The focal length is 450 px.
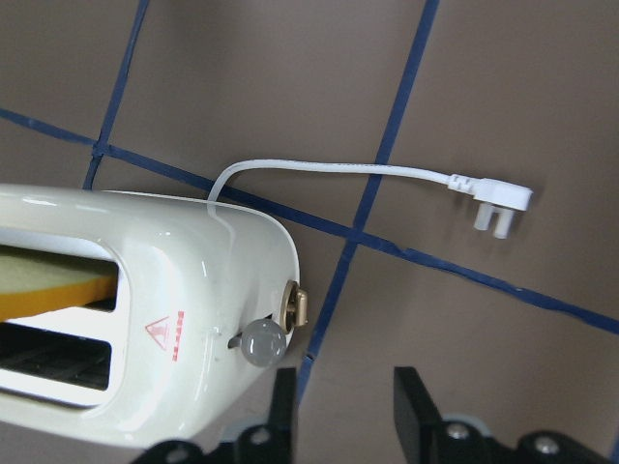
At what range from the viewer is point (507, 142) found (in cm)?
33.5

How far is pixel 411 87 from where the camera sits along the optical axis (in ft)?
1.141

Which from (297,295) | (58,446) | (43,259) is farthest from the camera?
(58,446)

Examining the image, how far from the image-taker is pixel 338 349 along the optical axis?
1.189ft

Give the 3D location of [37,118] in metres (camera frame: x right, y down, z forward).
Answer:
(-0.258, -0.103, 0.414)

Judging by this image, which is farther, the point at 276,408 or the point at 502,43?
the point at 502,43

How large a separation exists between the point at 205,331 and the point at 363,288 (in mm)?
171

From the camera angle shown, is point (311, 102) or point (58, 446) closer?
point (311, 102)

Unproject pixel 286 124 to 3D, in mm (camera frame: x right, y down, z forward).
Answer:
(-24, -86, 368)

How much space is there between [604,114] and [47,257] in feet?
1.228

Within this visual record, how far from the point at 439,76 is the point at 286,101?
12.2 cm

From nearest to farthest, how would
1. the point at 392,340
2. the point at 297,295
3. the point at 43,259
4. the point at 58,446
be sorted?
1. the point at 43,259
2. the point at 297,295
3. the point at 392,340
4. the point at 58,446

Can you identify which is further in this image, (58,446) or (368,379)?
(58,446)

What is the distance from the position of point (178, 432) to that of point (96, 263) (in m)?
0.097

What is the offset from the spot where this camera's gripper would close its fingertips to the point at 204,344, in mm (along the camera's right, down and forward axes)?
(-64, -5, 54)

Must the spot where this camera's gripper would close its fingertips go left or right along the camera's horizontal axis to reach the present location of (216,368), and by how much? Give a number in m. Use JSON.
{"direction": "left", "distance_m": 0.059}

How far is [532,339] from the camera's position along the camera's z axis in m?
0.334

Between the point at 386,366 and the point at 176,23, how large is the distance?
0.338 m

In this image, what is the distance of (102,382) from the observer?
9.23 inches

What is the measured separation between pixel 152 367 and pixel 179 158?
0.711 feet

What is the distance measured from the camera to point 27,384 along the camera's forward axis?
0.236 m

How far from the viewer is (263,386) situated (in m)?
0.375

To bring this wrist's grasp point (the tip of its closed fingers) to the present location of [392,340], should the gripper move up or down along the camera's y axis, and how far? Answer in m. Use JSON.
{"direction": "down", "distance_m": 0.029}

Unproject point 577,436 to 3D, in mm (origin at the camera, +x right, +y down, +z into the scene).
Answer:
(195, 154, 330)

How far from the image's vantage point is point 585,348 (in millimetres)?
327

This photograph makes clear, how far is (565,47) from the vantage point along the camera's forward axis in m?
0.326

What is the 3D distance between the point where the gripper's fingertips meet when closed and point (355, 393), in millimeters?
214
